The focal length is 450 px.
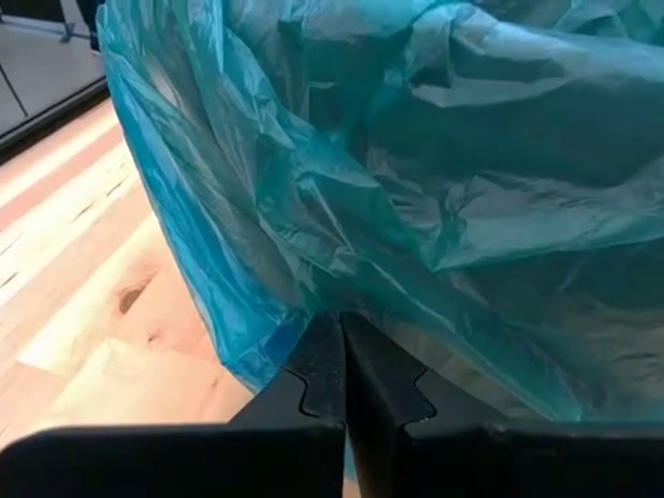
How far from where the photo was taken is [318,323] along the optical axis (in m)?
0.094

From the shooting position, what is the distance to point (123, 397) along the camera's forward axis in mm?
270

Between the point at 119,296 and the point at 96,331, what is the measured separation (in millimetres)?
34

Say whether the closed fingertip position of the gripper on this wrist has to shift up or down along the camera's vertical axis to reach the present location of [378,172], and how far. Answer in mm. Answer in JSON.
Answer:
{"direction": "up", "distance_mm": 37}

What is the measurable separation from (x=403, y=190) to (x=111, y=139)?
0.499m

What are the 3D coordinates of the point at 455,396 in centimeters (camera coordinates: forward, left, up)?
(6.5, -1.8, -2.1)

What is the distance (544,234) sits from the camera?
0.090 meters

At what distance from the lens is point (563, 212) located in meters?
0.089

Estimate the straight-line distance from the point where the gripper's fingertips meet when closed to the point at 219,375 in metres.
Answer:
0.205

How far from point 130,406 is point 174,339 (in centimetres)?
5.4

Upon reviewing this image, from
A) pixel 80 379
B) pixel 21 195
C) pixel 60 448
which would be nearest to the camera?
pixel 60 448

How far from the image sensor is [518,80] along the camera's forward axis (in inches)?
3.26

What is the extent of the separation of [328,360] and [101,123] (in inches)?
21.95

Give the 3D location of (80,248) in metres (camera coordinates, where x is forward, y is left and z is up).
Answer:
(0.364, 0.212, 0.001)

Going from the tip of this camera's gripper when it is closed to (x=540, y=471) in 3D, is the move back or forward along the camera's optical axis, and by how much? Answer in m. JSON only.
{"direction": "back", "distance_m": 0.073}

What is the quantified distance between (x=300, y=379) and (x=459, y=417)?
23 mm

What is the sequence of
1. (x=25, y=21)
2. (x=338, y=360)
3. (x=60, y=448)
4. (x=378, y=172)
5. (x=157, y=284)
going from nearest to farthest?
(x=60, y=448)
(x=338, y=360)
(x=378, y=172)
(x=157, y=284)
(x=25, y=21)

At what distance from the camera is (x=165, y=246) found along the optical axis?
37.5cm

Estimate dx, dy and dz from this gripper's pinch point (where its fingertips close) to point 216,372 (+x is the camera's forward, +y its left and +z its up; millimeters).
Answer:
(181, 79, -62)

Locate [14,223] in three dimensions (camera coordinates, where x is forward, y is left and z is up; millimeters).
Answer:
(379, 284, 23)

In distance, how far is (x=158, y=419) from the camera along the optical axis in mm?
262

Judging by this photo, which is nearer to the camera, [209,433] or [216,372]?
[209,433]

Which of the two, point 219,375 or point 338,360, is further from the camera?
point 219,375

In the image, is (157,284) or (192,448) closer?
(192,448)

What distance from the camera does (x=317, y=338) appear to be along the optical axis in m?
0.085

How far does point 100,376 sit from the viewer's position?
0.279 m
